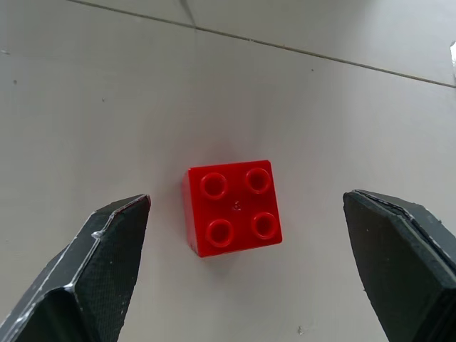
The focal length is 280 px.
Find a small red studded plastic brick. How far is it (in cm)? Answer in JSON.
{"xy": [232, 209], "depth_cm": 10.4}
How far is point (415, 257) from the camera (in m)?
0.062
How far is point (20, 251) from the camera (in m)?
0.103
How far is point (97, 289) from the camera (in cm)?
6.2
